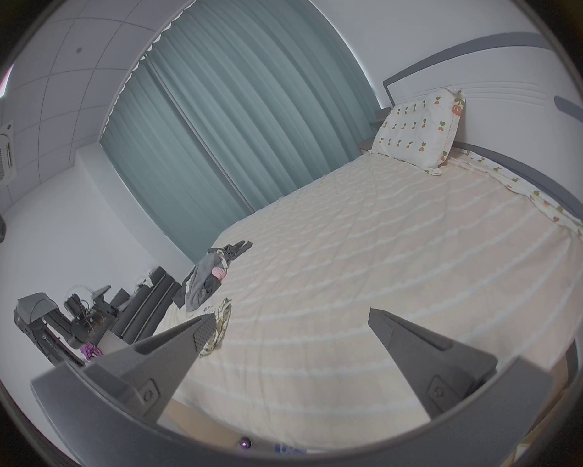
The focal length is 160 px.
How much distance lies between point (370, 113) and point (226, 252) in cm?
173.9

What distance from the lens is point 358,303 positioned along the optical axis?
342 mm

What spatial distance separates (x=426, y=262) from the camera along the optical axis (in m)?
0.31

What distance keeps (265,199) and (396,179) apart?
1.39 meters

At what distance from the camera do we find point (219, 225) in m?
2.06

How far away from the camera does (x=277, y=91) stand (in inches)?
46.20

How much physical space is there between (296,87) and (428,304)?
1701mm

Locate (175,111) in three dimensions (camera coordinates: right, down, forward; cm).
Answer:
(-125.0, -132.6, 127.0)

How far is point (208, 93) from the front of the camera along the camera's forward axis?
1179 millimetres

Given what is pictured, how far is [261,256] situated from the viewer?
779 millimetres

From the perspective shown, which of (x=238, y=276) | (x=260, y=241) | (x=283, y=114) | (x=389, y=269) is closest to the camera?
(x=389, y=269)

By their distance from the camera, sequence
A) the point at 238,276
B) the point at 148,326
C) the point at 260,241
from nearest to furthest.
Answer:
the point at 238,276, the point at 260,241, the point at 148,326

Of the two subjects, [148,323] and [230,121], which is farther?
[148,323]

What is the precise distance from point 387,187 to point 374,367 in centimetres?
64.9

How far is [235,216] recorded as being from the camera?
1.94 meters

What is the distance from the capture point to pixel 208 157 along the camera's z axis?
5.114ft

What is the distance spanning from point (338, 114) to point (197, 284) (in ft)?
5.71

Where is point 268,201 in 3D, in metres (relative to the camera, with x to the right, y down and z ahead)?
(-0.263, -0.357, 1.804)

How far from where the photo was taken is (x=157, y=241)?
6.930 ft

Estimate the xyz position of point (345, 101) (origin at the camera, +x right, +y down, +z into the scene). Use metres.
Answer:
(0.501, -1.217, 1.210)

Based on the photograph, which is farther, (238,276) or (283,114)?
(283,114)

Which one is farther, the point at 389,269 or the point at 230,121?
the point at 230,121

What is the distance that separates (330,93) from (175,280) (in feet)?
10.40
